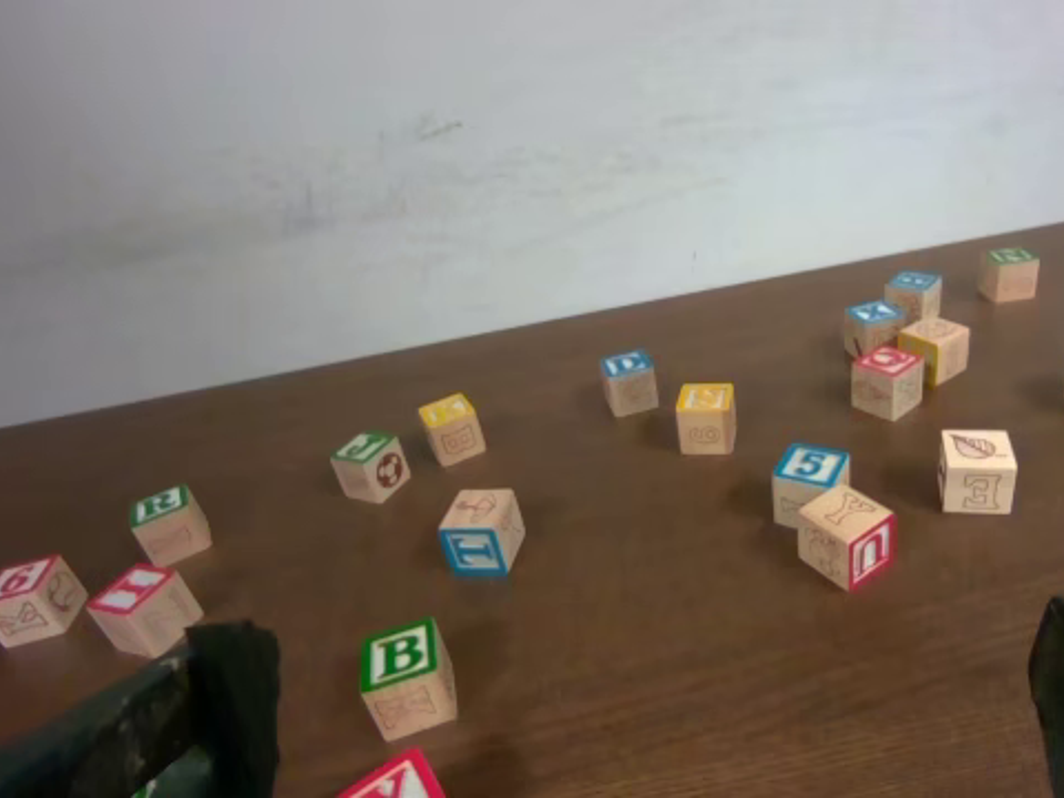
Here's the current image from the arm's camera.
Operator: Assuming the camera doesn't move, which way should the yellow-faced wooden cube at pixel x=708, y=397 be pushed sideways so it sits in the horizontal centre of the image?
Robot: Left
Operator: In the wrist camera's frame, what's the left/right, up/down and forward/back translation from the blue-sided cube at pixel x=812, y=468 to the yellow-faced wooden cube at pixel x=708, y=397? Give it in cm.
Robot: Left 4.4 centimeters, up 3.5 centimeters, forward 6.9 centimeters
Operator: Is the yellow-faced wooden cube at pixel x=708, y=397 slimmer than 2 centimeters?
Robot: No
